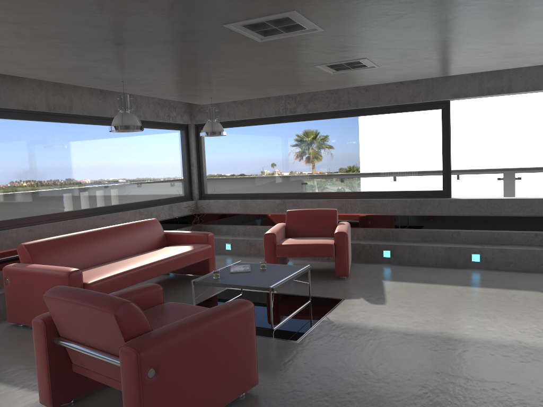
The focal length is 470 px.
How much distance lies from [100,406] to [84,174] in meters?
4.45

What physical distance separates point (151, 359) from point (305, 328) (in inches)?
90.0

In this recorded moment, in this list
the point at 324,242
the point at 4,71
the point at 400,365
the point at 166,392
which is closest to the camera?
the point at 166,392

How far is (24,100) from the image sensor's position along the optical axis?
5963 mm

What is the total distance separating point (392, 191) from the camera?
772 centimetres

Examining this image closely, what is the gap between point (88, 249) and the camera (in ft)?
19.0

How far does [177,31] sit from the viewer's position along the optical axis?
347 centimetres

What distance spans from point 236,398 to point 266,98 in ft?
19.9

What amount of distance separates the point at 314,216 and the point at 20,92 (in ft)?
14.3

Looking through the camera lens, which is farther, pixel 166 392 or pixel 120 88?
pixel 120 88

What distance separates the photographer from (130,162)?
7.85m

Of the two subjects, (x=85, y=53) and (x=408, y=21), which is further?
(x=85, y=53)

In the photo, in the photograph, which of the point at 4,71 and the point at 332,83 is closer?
the point at 4,71

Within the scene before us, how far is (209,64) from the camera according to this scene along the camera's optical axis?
4.67 m

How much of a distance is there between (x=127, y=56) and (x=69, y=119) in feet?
9.70

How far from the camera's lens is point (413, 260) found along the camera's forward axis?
711 centimetres

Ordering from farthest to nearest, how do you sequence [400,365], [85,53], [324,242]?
[324,242], [85,53], [400,365]

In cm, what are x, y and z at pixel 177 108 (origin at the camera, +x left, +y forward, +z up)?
(175, 874, 177)

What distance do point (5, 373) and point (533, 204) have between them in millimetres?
6680

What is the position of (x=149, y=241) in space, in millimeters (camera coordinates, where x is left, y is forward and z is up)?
(1747, 6752, -552)

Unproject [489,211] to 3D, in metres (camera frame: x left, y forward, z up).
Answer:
(-3.21, 6.93, -0.11)

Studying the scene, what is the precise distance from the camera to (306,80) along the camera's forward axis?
588 centimetres

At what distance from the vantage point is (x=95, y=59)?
13.9 feet
